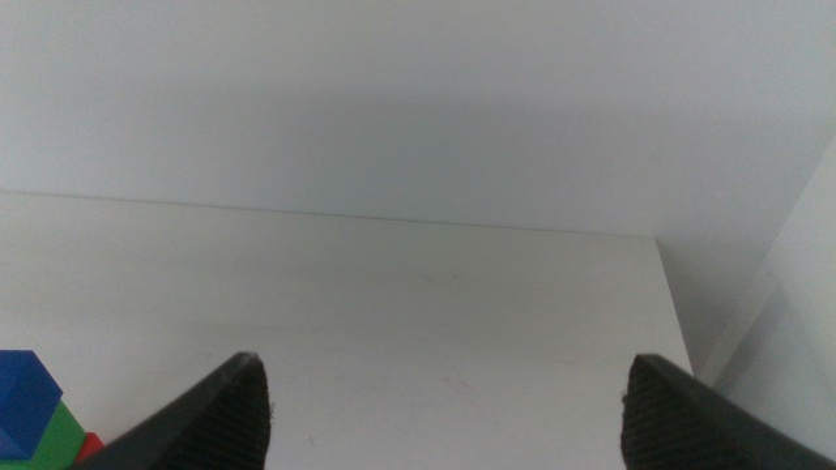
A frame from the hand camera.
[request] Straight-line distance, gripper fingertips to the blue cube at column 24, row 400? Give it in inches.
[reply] 15 in.
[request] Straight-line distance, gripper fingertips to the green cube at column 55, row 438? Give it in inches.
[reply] 16 in.
